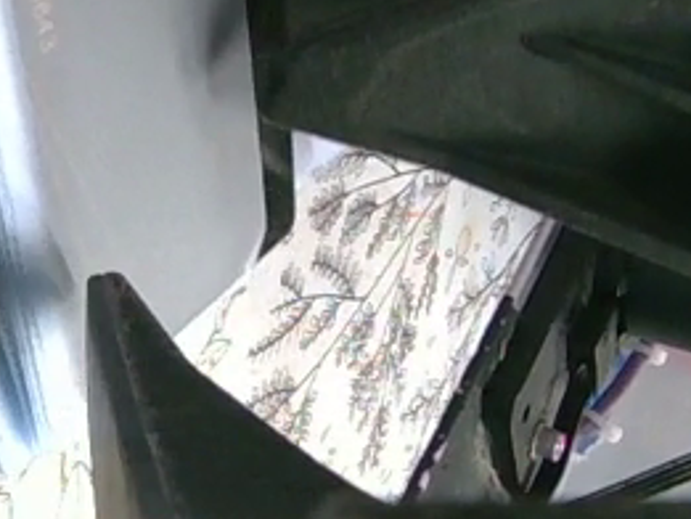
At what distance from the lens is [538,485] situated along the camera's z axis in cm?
41.3

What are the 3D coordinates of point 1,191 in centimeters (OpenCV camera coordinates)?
(-4.1, -0.8, 13.1)

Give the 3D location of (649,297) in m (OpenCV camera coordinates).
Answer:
(0.097, 0.011, 0.420)

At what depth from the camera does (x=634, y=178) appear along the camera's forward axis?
7.21 inches

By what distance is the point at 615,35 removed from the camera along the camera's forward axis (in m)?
0.163

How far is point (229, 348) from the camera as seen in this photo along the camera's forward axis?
0.736 ft

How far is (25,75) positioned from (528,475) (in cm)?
30.3

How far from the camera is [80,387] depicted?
15.8 cm

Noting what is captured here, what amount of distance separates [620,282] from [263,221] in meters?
0.250

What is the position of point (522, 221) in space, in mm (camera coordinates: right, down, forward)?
(51, -13, 369)

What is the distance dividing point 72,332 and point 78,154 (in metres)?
0.025

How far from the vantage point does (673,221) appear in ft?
0.600

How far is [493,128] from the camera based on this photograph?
0.560 ft

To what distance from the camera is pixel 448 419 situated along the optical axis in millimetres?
352

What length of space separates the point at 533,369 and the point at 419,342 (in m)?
0.069

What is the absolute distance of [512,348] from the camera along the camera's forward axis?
378mm
